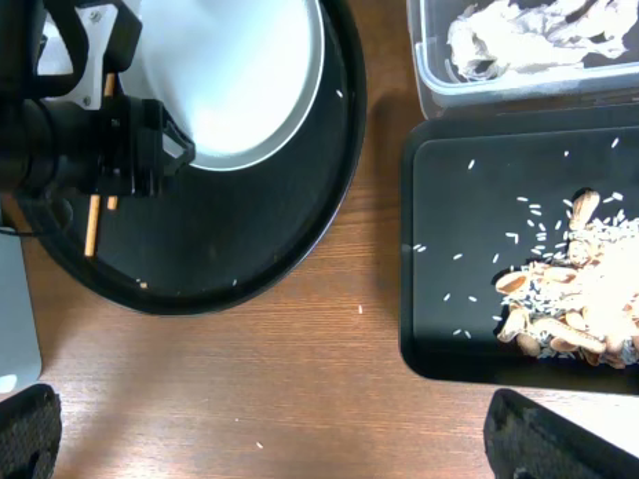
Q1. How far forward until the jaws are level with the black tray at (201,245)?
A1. 30.7 cm

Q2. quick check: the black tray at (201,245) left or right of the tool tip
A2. left

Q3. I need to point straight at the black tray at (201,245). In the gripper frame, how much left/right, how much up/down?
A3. 6.6 cm left; 10.1 cm down

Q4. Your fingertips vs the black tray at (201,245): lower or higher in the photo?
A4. lower

